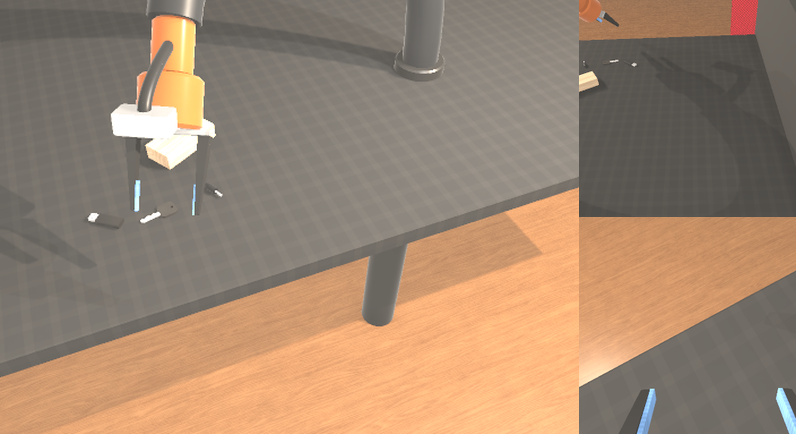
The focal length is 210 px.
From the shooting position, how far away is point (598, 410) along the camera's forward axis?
21.8 cm

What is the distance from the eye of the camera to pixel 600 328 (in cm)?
107.8

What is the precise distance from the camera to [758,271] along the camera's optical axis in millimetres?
1067

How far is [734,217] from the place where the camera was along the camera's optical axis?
1153 mm

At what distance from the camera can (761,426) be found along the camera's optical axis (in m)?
0.199

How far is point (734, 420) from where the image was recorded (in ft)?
0.665

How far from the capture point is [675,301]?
3.521 feet

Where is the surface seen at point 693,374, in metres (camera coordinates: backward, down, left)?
(-0.216, 0.050, -0.006)

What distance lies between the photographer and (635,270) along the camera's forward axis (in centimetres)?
113.2

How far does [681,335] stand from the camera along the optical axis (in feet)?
0.742
